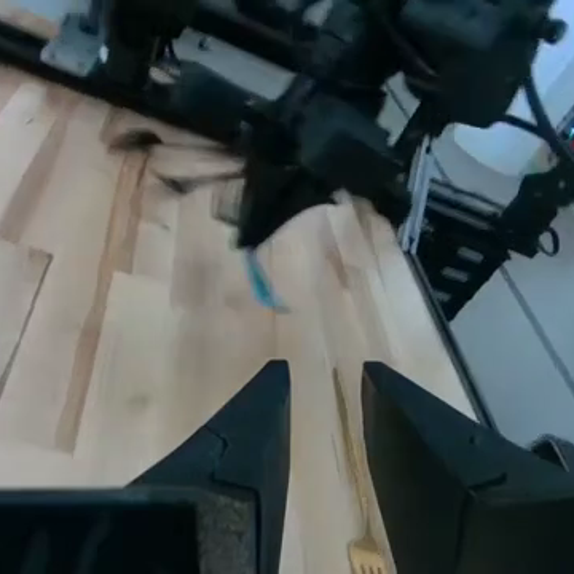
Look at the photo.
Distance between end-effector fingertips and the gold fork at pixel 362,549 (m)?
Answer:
0.240
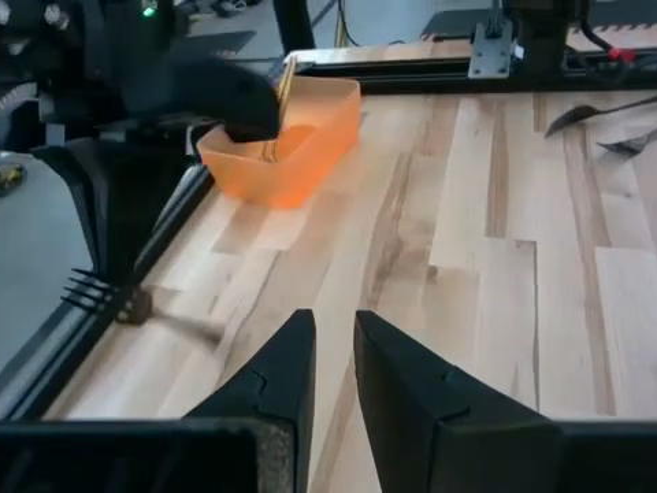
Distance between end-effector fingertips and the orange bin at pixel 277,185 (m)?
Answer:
0.365
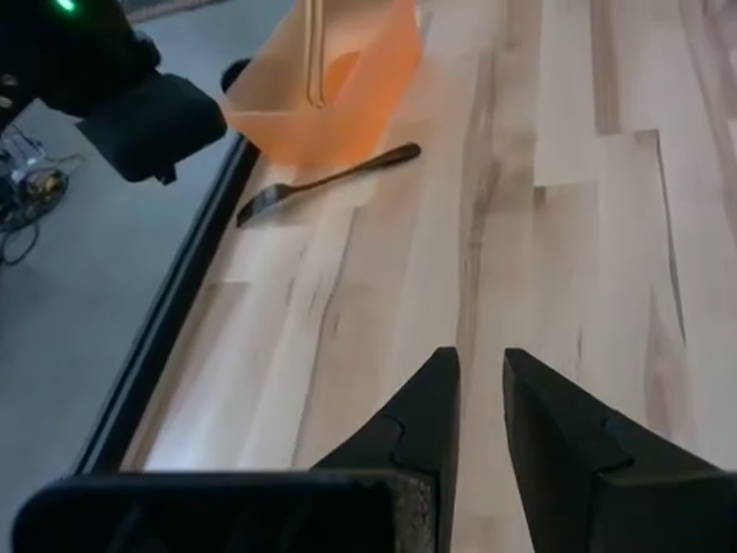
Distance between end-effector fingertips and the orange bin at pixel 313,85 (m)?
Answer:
0.447
